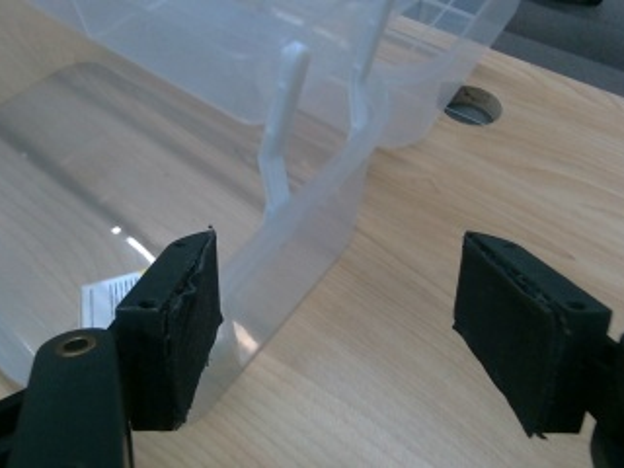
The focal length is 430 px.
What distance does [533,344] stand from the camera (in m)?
0.074

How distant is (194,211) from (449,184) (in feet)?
0.576

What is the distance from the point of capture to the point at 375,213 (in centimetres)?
28.2

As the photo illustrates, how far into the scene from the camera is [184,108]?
0.338m

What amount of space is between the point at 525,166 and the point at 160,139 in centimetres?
26.9

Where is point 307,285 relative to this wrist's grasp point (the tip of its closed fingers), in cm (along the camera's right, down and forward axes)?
(-0.9, 2.4, 13.6)

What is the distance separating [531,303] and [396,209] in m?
0.213

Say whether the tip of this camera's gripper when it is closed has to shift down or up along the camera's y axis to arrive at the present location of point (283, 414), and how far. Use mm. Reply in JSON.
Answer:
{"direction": "down", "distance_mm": 83}

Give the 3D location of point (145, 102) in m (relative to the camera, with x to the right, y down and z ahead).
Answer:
(-0.136, -0.108, 0.342)

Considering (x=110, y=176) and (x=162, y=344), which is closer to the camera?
(x=162, y=344)

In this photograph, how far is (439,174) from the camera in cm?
30.2

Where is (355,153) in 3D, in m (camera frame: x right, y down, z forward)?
(0.018, -0.034, 0.180)

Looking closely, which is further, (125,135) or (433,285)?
(125,135)

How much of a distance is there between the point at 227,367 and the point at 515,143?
0.261 meters

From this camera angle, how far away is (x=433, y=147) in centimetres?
31.8

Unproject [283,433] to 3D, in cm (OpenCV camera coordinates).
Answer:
(-1.4, 9.7, 20.5)

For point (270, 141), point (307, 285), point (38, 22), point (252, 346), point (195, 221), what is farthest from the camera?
point (38, 22)

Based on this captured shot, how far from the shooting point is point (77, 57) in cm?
37.8

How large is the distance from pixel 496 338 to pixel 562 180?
263 millimetres

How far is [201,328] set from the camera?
3.28 inches

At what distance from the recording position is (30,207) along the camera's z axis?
0.918 feet

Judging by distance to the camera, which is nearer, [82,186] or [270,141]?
[270,141]

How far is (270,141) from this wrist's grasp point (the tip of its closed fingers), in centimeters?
5.8

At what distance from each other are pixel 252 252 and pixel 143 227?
146 millimetres

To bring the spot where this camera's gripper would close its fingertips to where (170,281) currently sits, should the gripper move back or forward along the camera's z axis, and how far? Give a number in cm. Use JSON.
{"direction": "back", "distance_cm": 3.7}

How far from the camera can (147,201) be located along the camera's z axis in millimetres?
283

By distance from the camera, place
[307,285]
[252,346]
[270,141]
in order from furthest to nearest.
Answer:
[307,285] > [252,346] > [270,141]
